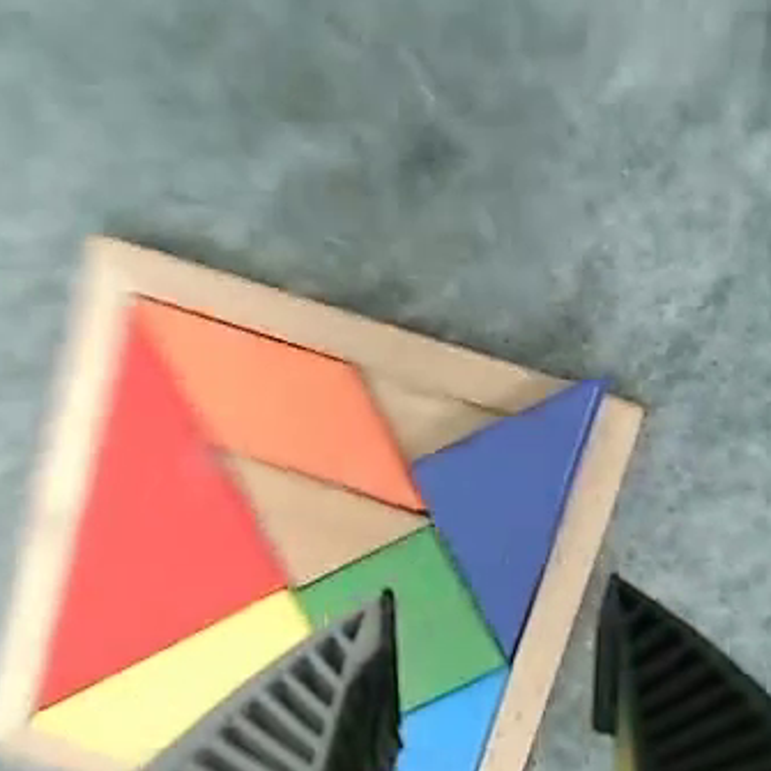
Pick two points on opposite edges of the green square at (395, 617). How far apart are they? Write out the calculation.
Physical span ≈ 3.6 cm
Edge pixels: (365, 557), (435, 697)
Apparent span = √((435 - 365)² + (697 - 557)²) = 157 px
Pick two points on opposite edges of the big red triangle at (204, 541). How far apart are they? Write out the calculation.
Physical span ≈ 4.6 cm
Edge pixels: (81, 512), (275, 559)
Apparent span = √((275 - 81)² + (559 - 512)²) = 200 px
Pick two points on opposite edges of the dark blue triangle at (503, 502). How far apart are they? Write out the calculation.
Physical span ≈ 3.3 cm
Edge pixels: (414, 473), (559, 520)
Apparent span = √((559 - 414)² + (520 - 473)²) = 152 px
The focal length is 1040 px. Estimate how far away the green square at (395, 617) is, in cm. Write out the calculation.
Distance from the camera = focal length × physical span / apparent span = 1040 × 3.6 / 157 = 23.8 cm
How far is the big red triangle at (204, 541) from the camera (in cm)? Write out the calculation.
Distance from the camera = focal length × physical span / apparent span = 1040 × 4.6 / 200 = 23.9 cm
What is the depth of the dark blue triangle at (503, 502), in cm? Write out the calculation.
Distance from the camera = focal length × physical span / apparent span = 1040 × 3.3 / 152 = 22.6 cm
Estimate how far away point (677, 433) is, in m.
0.233
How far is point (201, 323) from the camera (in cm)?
22.8
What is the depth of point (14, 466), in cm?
24.9
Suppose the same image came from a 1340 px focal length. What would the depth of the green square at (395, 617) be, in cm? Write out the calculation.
Distance from the camera = focal length × physical span / apparent span = 1340 × 3.6 / 157 = 30.7 cm
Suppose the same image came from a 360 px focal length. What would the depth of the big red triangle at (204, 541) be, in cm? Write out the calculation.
Distance from the camera = focal length × physical span / apparent span = 360 × 4.6 / 200 = 8.3 cm
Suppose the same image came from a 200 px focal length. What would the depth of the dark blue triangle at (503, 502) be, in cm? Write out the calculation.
Distance from the camera = focal length × physical span / apparent span = 200 × 3.3 / 152 = 4.3 cm
